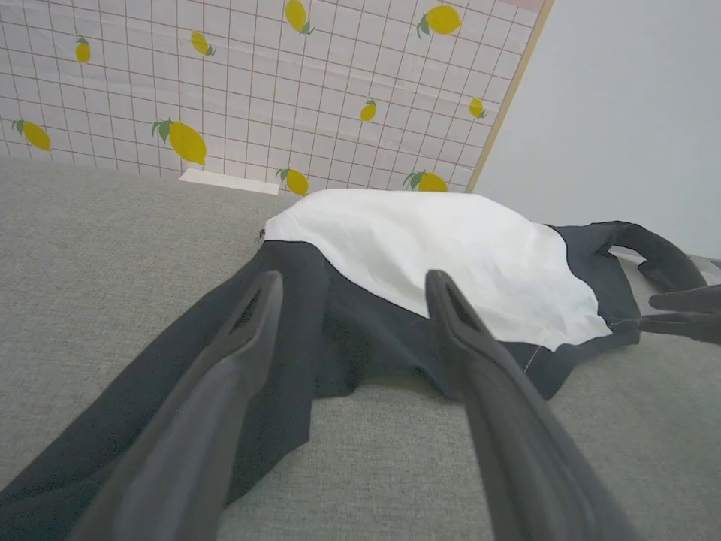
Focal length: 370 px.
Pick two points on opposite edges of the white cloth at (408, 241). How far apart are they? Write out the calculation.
Actual size ≈ 26.3 cm
Edges: (293, 205), (597, 302)
Apparent size = sqrt((597 - 293)^2 + (302 - 205)^2) = 319 px
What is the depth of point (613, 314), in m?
0.30
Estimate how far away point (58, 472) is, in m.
0.13
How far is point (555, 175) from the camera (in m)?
1.07
